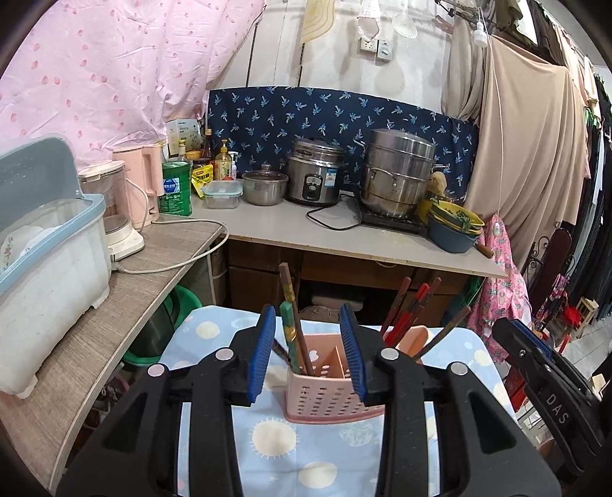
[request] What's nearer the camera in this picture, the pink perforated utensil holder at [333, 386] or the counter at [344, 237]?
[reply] pink perforated utensil holder
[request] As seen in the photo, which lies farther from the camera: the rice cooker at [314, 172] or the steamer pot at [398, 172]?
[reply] rice cooker
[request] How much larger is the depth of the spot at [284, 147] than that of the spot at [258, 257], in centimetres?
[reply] 27.4
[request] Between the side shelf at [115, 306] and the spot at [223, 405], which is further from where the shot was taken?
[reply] side shelf at [115, 306]
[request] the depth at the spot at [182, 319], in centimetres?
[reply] 66.3
